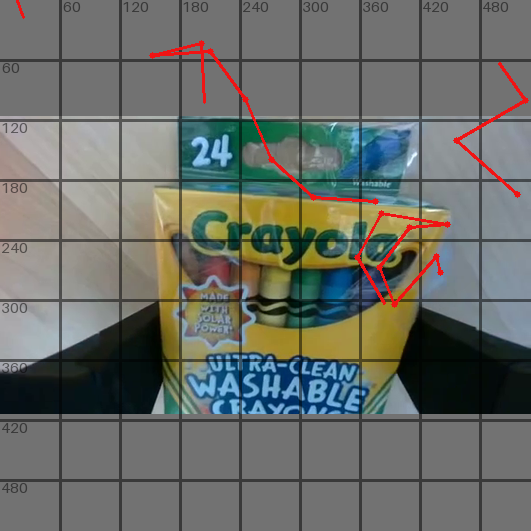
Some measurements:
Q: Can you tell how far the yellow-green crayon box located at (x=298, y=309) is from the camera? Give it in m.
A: 0.070
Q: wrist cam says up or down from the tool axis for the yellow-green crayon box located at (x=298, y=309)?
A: up
